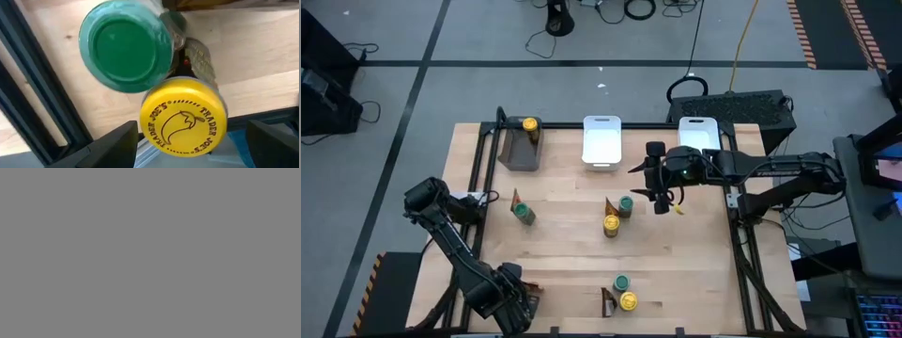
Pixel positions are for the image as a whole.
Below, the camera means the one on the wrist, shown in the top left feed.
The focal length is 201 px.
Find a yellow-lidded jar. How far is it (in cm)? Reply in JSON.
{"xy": [183, 117], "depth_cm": 10.2}
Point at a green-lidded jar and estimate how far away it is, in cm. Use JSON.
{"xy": [126, 45], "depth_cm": 9.3}
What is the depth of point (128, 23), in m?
0.088
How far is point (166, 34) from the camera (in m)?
0.089
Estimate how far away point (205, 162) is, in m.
1.301
